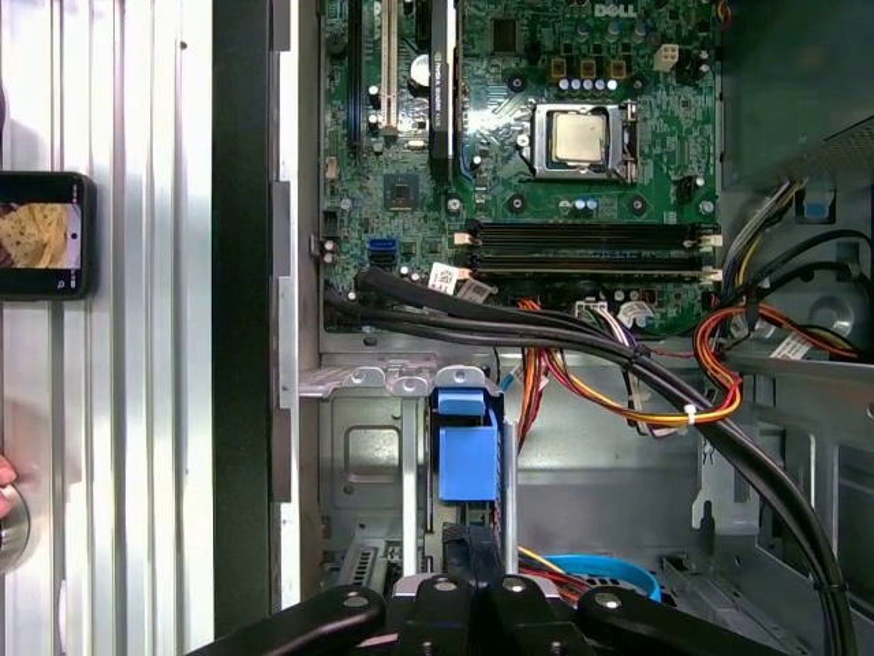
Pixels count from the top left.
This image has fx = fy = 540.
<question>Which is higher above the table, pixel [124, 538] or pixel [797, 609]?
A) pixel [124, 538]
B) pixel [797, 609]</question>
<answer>B)</answer>
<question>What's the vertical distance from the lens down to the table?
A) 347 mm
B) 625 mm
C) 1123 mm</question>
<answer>A)</answer>
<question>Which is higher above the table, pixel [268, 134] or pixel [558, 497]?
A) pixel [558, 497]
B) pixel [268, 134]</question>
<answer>B)</answer>
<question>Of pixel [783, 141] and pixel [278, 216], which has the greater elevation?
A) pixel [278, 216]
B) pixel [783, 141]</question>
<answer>A)</answer>
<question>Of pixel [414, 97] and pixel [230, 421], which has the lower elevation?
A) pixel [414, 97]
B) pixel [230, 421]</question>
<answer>A)</answer>
